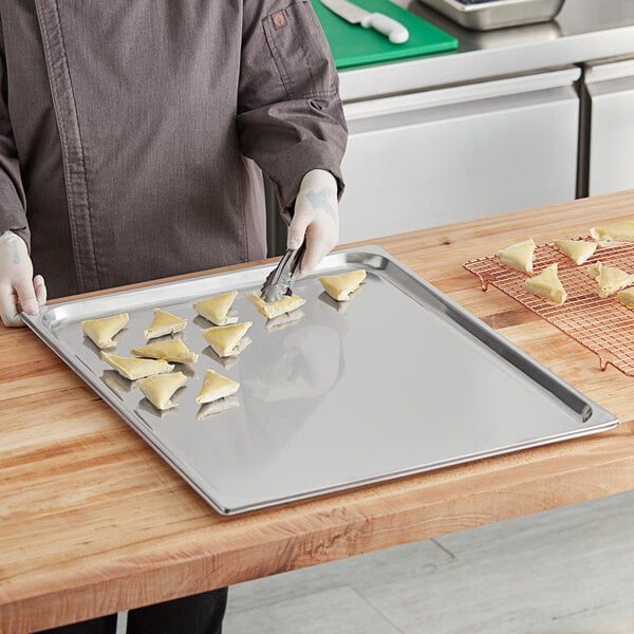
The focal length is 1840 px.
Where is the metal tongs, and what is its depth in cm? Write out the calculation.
Pixel: (283, 275)
Edges: (265, 301), (304, 240)
Span in pixels = sqrt((304 - 265)^2 + (301 - 240)^2) = 72 px
True span ≈ 10.8 cm
Distance from the camera = focal length * true span / span in pixels = 1840 * 10.8 / 72 = 276.0 cm
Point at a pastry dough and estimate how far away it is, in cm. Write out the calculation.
Pixel: (135, 366)
Edges: (101, 357), (171, 370)
Span in pixels = sqrt((171 - 101)^2 + (370 - 357)^2) = 71 px
True span ≈ 9.8 cm
Distance from the camera = focal length * true span / span in pixels = 1840 * 9.8 / 71 = 254.0 cm
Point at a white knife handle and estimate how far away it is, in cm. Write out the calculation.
Pixel: (386, 28)
Edges: (364, 17), (408, 38)
Span in pixels = sqrt((408 - 364)^2 + (38 - 17)^2) = 49 px
True span ≈ 10.5 cm
Distance from the camera = focal length * true span / span in pixels = 1840 * 10.5 / 49 = 394.3 cm
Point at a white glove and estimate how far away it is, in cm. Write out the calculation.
Pixel: (315, 218)
Edges: (306, 274), (321, 169)
Span in pixels = sqrt((321 - 306)^2 + (274 - 169)^2) = 106 px
True span ≈ 15.8 cm
Distance from the camera = focal length * true span / span in pixels = 1840 * 15.8 / 106 = 274.3 cm
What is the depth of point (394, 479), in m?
2.313
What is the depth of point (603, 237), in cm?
286.8
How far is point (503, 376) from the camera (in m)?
2.531
